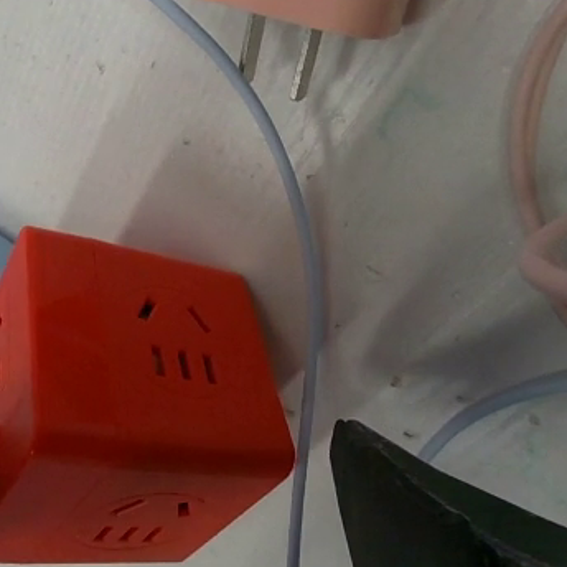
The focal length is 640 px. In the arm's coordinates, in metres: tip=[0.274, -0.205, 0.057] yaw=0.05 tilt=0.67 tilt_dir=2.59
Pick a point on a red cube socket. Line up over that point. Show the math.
Red cube socket: pixel (124, 416)
Going straight down, the gripper lands at: (153, 429)
Error right in the image: about 0.008 m (measured parallel to the ground, though from here the point appears left of the landing spot)
Error up in the image: about 0.019 m
Image right, in the arm's axes = (cos(yaw), sin(yaw)) = (cos(0.05), sin(0.05)) = (0.999, 0.050)
Image up, in the arm's axes = (-sin(yaw), cos(yaw)) = (-0.050, 0.999)
Move = error right * image right + error up * image up = 0.008 * (0.999, 0.050) + 0.019 * (-0.050, 0.999) = (0.007, 0.019) m
New position = tip + move = (0.274, -0.205) + (0.007, 0.019) = (0.281, -0.186) m
Distance to move = sqrt(0.007^2 + 0.019^2) = 0.02025 m
Lined up already (within 0.02 m)? 0.02025 >= 0.02, so no
